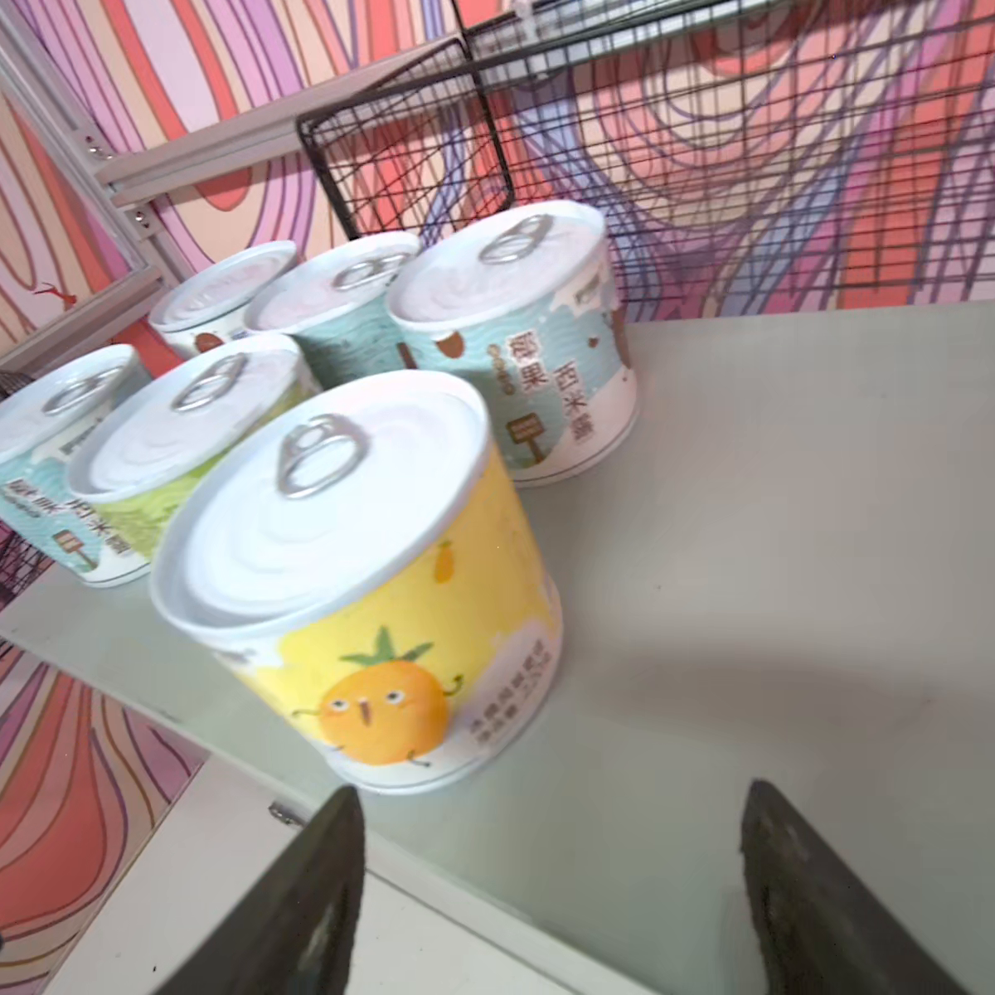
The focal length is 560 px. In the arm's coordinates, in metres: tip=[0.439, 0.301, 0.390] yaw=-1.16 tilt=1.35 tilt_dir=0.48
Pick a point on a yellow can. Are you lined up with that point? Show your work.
Yellow can: at (351, 571)
Going straight down, the gripper lands at: (575, 872)
Error right in the image ≈ -0.022 m
Error up in the image ≈ 0.027 m
Image right, in the arm's axes = (cos(yaw), sin(yaw)) = (cos(-1.16), sin(-1.16)) = (0.399, -0.917)
Image up, in the arm's axes = (-sin(yaw), cos(yaw)) = (0.917, 0.399)
Move = error right · image right + error up · image up = -0.022 · (0.399, -0.917) + 0.027 · (0.917, 0.399) = (0.016, 0.031) m
Target = tip + move = (0.439, 0.301) + (0.016, 0.031) = (0.455, 0.332) m
Distance to move = √(0.016² + 0.031²) = 0.035 m
Lined up (within 0.02 m)? 0.035 ≥ 0.02, so no
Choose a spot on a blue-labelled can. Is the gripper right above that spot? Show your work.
Blue-labelled can: at (506, 313)
Going straight down, the gripper lands at: (575, 872)
Error right in the image ≈ 0.003 m
Error up in the image ≈ 0.111 m
Image right, in the arm's axes = (cos(yaw), sin(yaw)) = (cos(-1.16), sin(-1.16)) = (0.399, -0.917)
Image up, in the arm's axes = (-sin(yaw), cos(yaw)) = (0.917, 0.399)
Move = error right · image right + error up · image up = 0.003 · (0.399, -0.917) + 0.111 · (0.917, 0.399) = (0.103, 0.042) m
Target = tip + move = (0.439, 0.301) + (0.103, 0.042) = (0.542, 0.343) m
Distance to move = √(0.103² + 0.042²) = 0.111 m
Lined up (within 0.02 m)? 0.111 ≥ 0.02, so no
